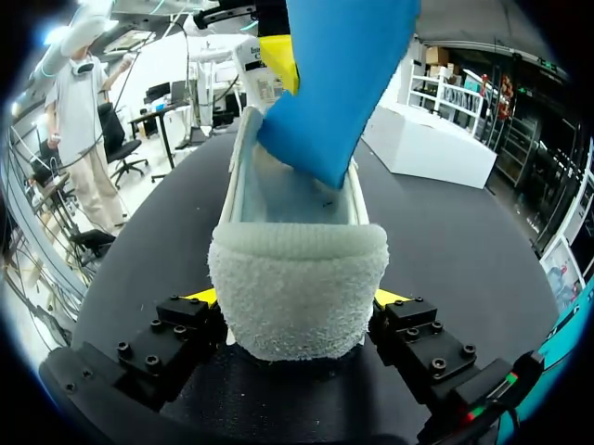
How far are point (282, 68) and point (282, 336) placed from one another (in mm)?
128

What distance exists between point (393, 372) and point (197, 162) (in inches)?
15.62

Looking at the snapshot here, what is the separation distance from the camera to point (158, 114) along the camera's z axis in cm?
119.3

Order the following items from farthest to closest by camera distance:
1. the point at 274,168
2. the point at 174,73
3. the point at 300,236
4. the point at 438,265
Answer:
1. the point at 174,73
2. the point at 438,265
3. the point at 274,168
4. the point at 300,236

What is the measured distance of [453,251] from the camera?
0.577ft

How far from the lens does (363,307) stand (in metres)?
0.06

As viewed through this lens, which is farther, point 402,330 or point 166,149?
point 166,149

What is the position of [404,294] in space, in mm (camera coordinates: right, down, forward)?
(89, 64, 141)

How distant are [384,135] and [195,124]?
77.85 inches

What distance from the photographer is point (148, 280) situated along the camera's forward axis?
13.6cm

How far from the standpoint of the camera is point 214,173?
282 mm

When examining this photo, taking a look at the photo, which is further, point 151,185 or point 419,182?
point 151,185

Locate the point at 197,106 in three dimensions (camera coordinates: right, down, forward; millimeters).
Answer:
(-1033, -1146, 1567)

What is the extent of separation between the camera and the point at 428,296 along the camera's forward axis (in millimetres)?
137

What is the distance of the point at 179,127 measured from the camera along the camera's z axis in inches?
75.22

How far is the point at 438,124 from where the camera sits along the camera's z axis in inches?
11.34

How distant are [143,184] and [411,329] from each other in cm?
244.9

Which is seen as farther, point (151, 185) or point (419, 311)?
point (151, 185)

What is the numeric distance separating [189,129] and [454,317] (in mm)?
2287

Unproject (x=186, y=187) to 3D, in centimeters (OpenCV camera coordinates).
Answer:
(-16.5, -4.5, 25.2)

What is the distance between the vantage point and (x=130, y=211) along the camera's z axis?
4.380ft

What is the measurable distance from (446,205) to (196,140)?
1918 mm

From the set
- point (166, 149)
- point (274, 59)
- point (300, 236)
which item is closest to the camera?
point (300, 236)
